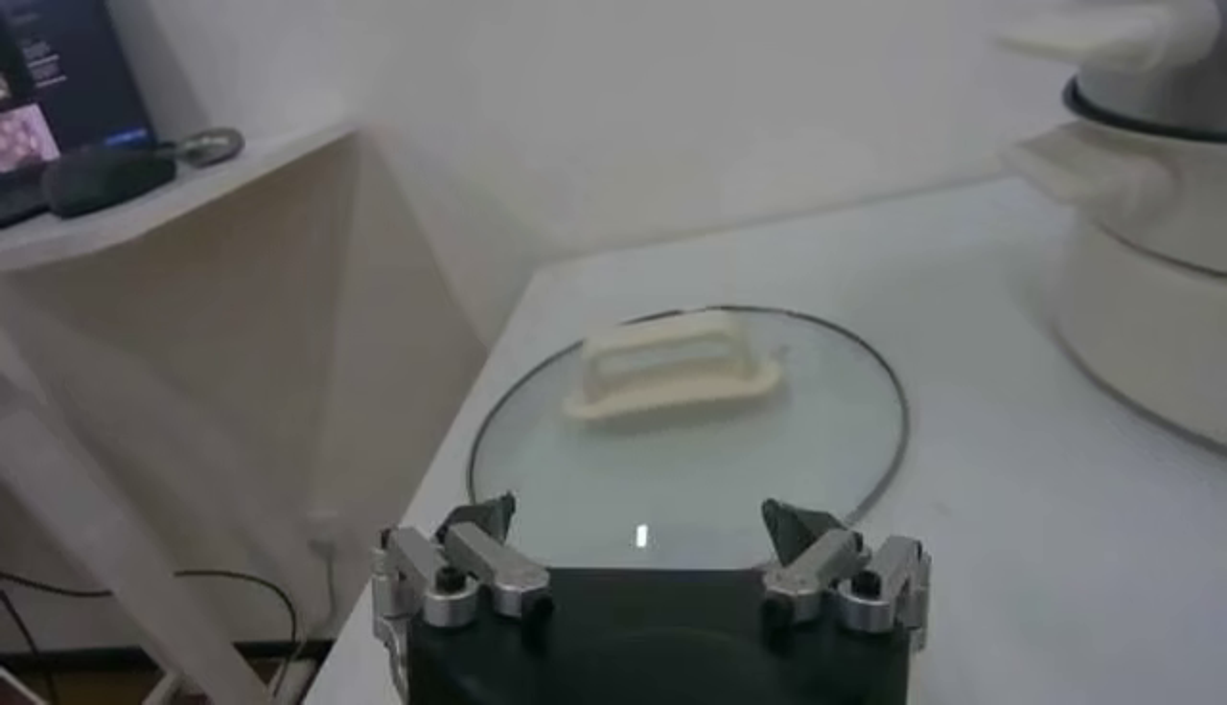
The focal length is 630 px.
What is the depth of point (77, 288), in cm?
87.9
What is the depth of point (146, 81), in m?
0.713
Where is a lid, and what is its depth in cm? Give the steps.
Pixel: (641, 443)
Endpoints: (478, 437), (905, 437)
Size in pixels = 905 − 478 = 427 px
True size ≈ 27.8 cm
Distance from the camera = focal length × true size ÷ size in pixels = 630 × 27.8 ÷ 427 = 41.0 cm
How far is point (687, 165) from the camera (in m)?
0.662
